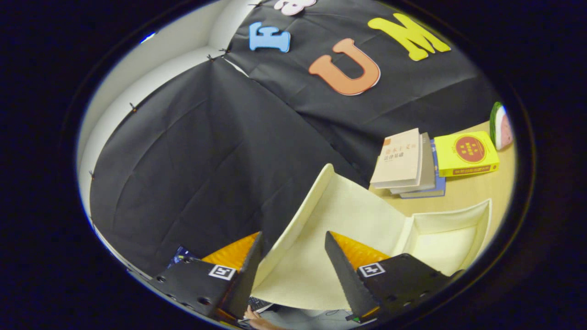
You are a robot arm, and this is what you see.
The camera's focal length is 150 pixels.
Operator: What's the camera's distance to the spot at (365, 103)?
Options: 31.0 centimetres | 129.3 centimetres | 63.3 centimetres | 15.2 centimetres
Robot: 63.3 centimetres
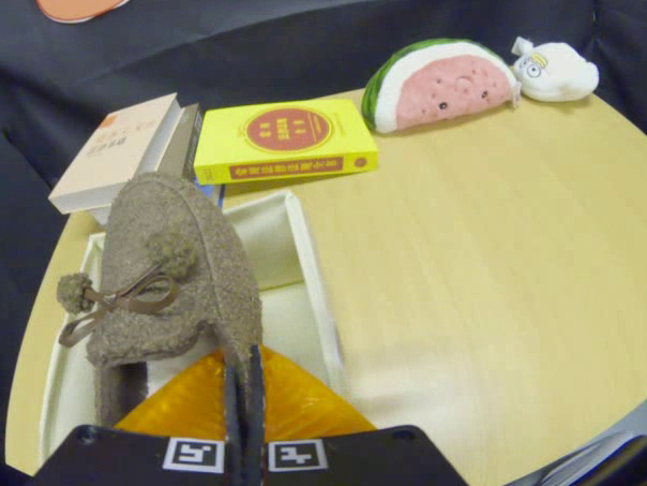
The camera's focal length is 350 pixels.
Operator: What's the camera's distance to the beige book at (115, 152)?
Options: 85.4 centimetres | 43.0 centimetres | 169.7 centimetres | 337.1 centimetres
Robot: 43.0 centimetres
